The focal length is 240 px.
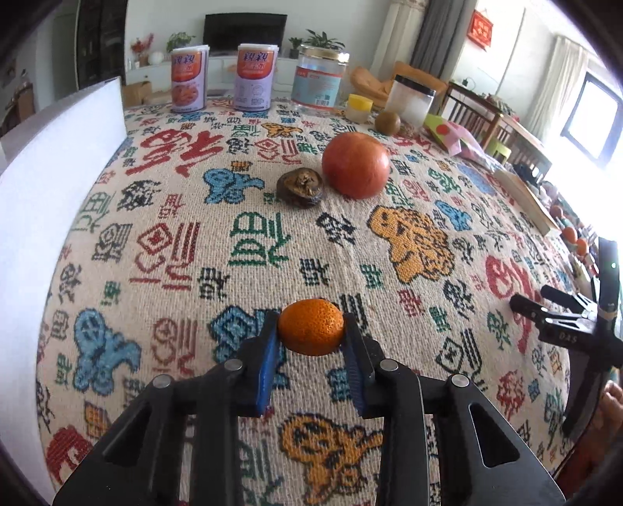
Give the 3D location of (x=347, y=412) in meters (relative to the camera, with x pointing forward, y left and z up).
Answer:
(0.111, -0.022, -0.085)

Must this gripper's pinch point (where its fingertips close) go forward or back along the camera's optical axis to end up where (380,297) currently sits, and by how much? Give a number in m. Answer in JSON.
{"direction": "forward", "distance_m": 0.033}

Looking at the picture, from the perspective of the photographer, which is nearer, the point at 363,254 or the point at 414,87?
the point at 363,254

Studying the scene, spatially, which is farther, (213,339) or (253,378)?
(213,339)

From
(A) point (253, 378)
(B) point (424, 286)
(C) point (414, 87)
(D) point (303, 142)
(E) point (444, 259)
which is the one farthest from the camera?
(C) point (414, 87)

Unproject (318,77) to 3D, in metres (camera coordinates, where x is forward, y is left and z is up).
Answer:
(0.311, -0.017, 0.292)

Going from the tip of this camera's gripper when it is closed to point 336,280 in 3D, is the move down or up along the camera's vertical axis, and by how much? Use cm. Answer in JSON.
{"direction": "up", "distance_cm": 1.9}

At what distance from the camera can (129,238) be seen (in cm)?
15.2

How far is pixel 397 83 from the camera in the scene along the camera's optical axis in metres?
0.339

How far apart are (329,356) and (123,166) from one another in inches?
11.46

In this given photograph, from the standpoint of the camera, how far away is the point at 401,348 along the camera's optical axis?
140mm

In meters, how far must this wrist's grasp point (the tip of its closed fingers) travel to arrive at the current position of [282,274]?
0.042

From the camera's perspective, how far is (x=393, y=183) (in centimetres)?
26.5

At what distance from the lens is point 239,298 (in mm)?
144

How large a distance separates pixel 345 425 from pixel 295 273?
103mm

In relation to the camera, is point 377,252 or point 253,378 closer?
point 253,378

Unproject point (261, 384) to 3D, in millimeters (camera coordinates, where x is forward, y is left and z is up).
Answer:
(68, 15, -40)

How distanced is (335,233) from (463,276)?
0.130 m

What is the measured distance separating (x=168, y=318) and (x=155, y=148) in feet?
0.755

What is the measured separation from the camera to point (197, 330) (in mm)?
125

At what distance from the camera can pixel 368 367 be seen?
75mm

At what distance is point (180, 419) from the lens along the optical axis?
0.054 metres

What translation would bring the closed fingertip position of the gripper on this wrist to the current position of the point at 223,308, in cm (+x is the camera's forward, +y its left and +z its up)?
(0.7, 5.1, 0.4)

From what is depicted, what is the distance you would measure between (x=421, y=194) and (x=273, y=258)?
0.210 m

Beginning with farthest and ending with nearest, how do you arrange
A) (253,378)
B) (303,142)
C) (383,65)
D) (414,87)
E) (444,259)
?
(383,65), (414,87), (303,142), (444,259), (253,378)

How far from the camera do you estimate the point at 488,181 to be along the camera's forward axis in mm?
383

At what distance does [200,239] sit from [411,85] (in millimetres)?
433
